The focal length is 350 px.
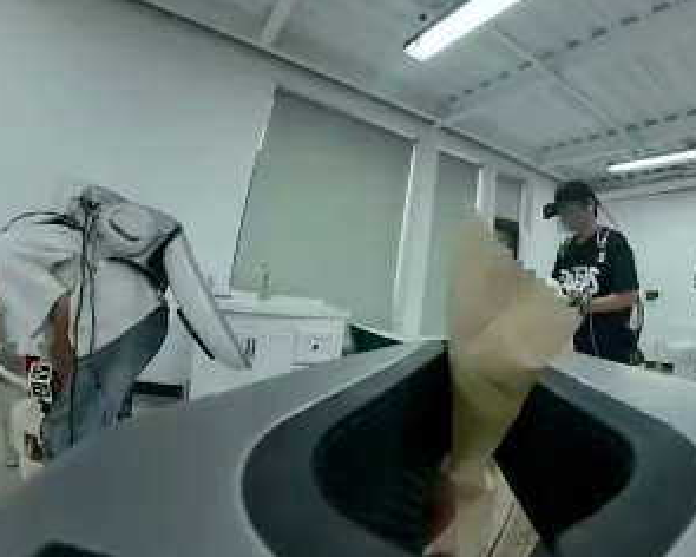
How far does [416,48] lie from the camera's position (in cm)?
187.9

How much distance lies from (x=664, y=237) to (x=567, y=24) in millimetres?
3150

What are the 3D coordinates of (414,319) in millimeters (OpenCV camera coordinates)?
(599, 398, 3420)

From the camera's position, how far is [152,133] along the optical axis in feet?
7.85

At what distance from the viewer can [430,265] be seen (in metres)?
3.58

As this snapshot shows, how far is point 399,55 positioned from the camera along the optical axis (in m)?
2.49

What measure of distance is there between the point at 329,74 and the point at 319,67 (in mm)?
105

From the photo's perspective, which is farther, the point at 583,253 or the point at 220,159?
the point at 220,159

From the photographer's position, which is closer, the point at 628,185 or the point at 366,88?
the point at 366,88

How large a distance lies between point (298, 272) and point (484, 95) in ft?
7.20

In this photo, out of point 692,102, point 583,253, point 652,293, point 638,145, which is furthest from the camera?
point 652,293

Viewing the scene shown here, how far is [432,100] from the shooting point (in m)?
3.08

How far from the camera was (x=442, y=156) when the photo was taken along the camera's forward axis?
11.706ft

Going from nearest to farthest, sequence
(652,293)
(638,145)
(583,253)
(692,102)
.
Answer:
(583,253), (692,102), (638,145), (652,293)

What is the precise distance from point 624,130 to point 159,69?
14.098 ft

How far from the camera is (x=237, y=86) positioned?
256.6cm

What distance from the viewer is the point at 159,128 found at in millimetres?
2404

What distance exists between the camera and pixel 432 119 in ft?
10.28

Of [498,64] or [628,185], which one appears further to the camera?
[628,185]

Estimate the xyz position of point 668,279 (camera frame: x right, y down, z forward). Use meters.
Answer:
(3.696, 0.286, 3.199)

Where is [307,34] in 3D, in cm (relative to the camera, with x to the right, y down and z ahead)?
(-43.7, -186.9, 246.9)

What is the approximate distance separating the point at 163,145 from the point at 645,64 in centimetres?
364.0

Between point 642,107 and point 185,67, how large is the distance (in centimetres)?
396.4
